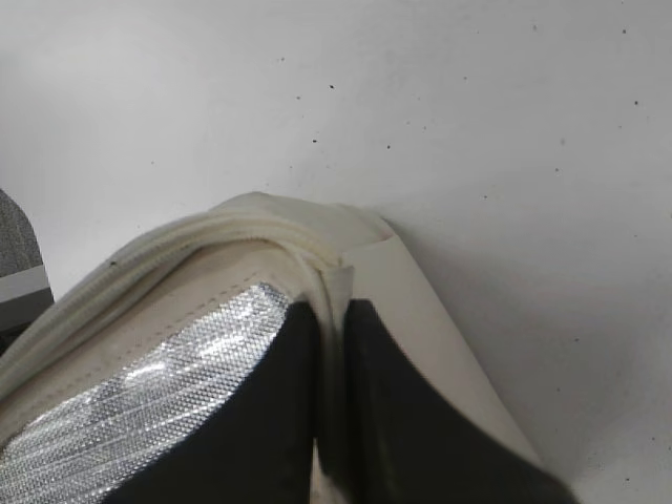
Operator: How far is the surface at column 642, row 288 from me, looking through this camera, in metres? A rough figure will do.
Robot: 0.21 metres
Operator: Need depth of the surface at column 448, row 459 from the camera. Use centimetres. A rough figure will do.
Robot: 6 centimetres
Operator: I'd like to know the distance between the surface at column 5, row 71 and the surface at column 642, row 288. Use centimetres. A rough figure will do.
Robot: 37 centimetres
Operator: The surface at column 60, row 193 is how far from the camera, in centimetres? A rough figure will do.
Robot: 31 centimetres
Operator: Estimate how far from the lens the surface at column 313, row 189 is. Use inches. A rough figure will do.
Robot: 10 inches
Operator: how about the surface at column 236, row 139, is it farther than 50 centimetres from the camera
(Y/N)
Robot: N
